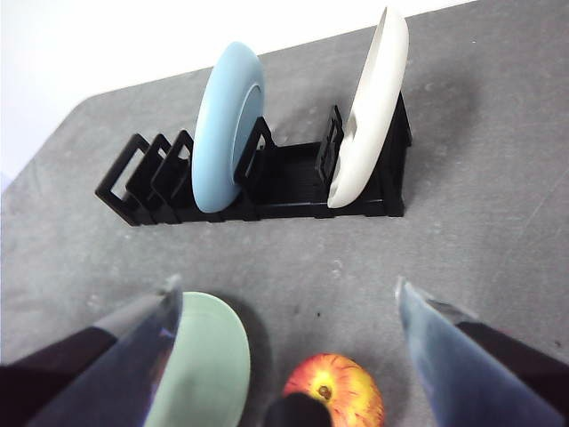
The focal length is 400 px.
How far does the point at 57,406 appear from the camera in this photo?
70 mm

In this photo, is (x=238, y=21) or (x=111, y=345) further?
(x=238, y=21)

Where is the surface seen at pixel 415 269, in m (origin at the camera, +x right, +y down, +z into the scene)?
(0.119, 0.055, 0.385)

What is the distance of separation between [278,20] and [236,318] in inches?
22.41

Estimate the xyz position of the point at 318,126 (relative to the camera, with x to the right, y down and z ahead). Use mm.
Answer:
(39, -125, 584)

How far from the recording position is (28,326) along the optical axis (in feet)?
1.81

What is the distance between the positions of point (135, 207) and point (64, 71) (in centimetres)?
60.2

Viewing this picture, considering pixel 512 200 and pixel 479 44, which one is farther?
pixel 479 44

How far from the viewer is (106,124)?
87.8cm

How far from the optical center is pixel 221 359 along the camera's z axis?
0.40 m

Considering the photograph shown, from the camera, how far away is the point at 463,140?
0.46 meters

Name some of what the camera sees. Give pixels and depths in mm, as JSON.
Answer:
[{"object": "blue plate", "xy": [227, 124], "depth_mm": 392}, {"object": "beige plate", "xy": [374, 108], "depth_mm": 310}]

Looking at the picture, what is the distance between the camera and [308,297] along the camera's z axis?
1.351ft

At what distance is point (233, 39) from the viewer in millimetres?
794

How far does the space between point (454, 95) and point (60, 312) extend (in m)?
0.59

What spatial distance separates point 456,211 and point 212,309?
0.903 feet

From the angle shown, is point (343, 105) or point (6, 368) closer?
point (6, 368)

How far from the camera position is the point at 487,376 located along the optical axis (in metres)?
0.09
